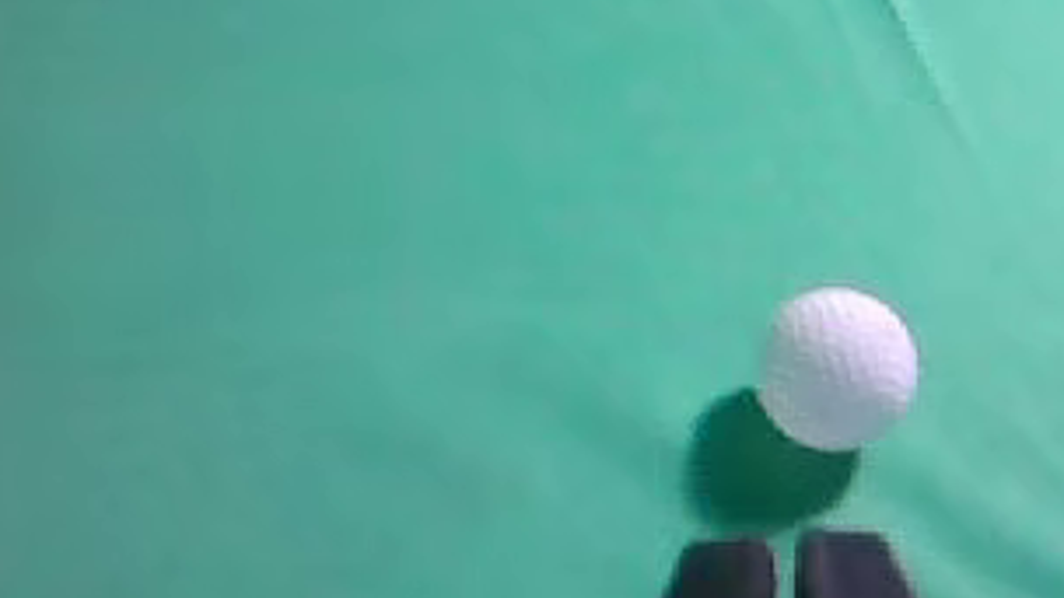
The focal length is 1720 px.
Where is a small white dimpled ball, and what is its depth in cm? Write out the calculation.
Position in the image: (841, 375)
Edges: (820, 450), (860, 290)
Size in pixels = √((860 - 820)² + (450 - 290)²) = 165 px
True size ≈ 3.9 cm
Depth = focal length × true size / size in pixels = 1720 × 3.9 / 165 = 40.7 cm
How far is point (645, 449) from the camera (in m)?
0.412
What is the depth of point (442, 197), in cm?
45.3
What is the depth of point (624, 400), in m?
0.420
